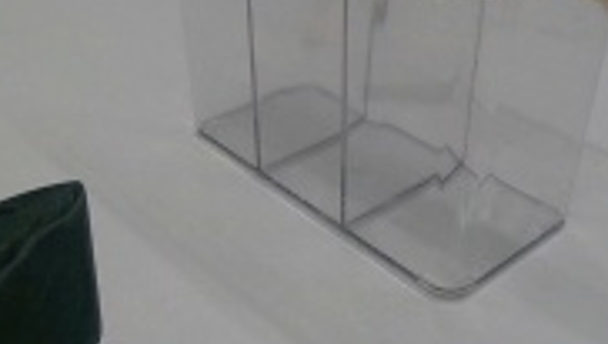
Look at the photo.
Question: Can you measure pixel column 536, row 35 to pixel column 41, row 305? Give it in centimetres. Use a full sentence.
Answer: The Euclidean distance from pixel column 536, row 35 to pixel column 41, row 305 measures 12.5 centimetres.

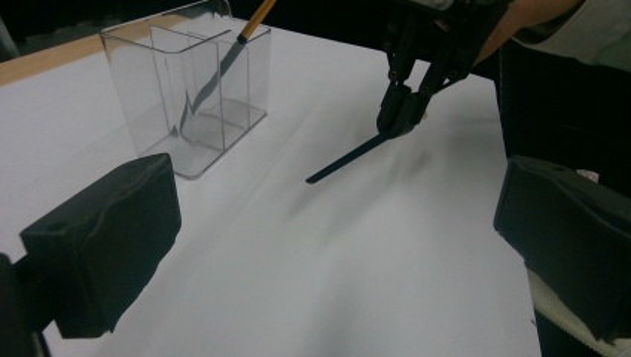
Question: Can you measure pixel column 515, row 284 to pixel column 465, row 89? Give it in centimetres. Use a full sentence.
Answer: The Euclidean distance from pixel column 515, row 284 to pixel column 465, row 89 measures 31.7 centimetres.

